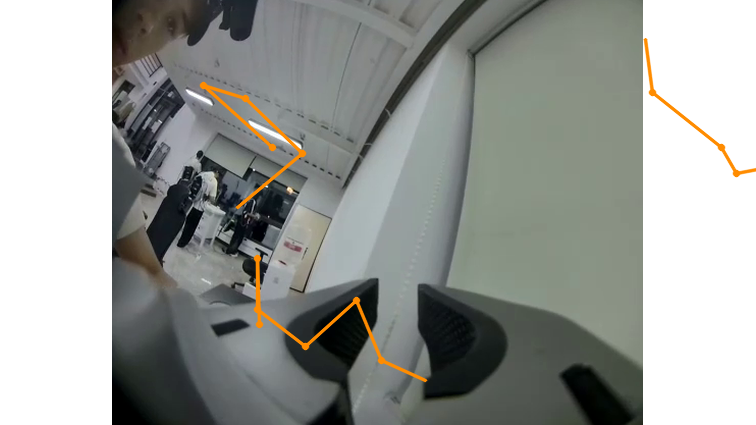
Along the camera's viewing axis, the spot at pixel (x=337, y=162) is 319.7 cm out.
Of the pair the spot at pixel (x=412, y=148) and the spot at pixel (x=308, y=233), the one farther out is the spot at pixel (x=308, y=233).
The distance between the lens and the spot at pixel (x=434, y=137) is 27.9 cm.
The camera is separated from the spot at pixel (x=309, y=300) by 7.6 cm.
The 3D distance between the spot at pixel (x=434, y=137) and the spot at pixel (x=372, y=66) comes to 144.1 cm.
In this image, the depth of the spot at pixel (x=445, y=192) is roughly 27.2 cm.
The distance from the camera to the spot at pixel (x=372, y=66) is 107.4 cm.
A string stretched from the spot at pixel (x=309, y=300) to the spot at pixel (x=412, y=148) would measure 26.0 cm.
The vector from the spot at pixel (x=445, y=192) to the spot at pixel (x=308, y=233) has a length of 161.4 cm.
